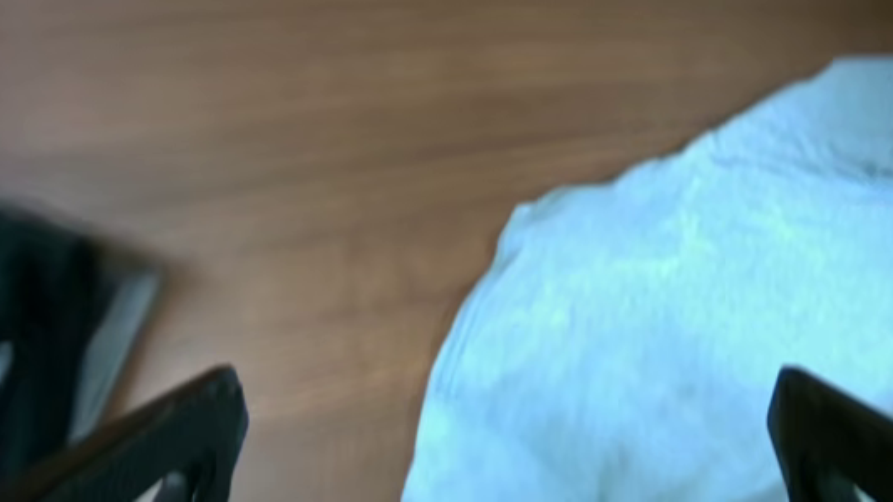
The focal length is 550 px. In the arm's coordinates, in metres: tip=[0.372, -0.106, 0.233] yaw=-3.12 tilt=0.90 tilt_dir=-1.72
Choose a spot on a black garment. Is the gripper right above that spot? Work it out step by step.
Black garment: pixel (39, 300)
Spot straight below the gripper: (421, 432)
Gap right in the picture ≈ -0.177 m
Gap up in the picture ≈ 0.050 m
Picture right, in the arm's axes = (cos(yaw), sin(yaw)) = (cos(-3.12), sin(-3.12)) = (-1.000, -0.022)
Picture up, in the arm's axes = (-sin(yaw), cos(yaw)) = (0.022, -1.000)
Move = gap right * picture right + gap up * picture up = -0.177 * (-1.000, -0.022) + 0.050 * (0.022, -1.000) = (0.178, -0.046) m
Target = tip + move = (0.372, -0.106) + (0.178, -0.046) = (0.550, -0.152) m
Distance to move = sqrt(0.178^2 + (-0.046)^2) = 0.184 m
Lined up (within 0.02 m)? 0.184 >= 0.02, so no
